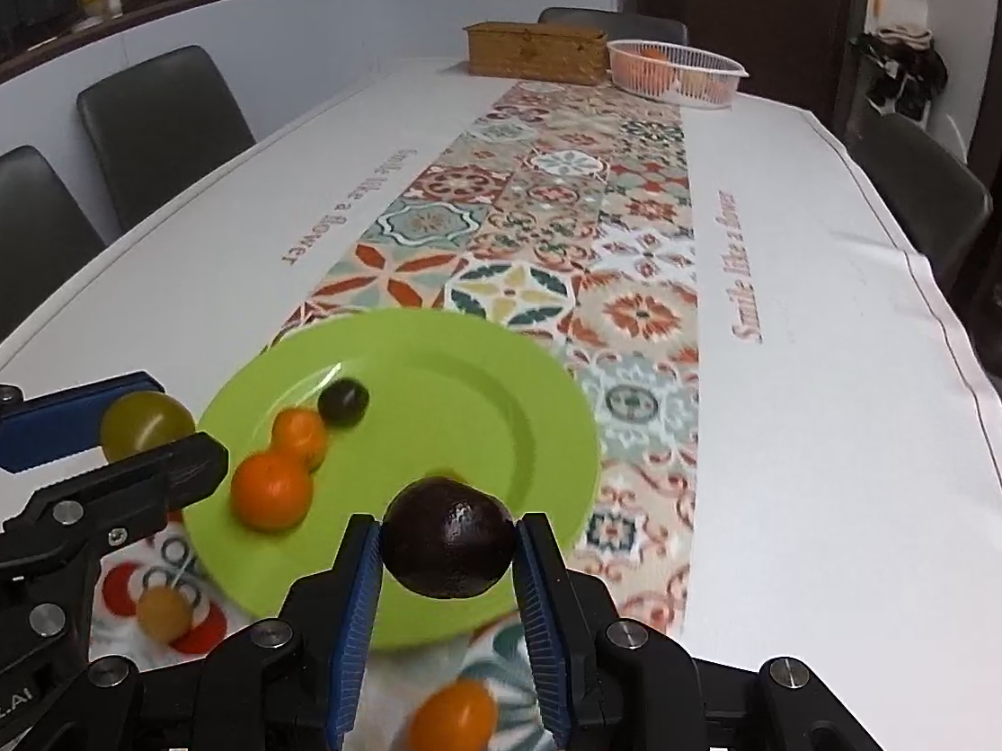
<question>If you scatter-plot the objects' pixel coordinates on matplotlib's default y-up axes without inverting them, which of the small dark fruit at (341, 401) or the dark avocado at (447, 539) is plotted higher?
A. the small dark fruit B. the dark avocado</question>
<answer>B</answer>
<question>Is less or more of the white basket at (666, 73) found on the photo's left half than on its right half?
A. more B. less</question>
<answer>B</answer>
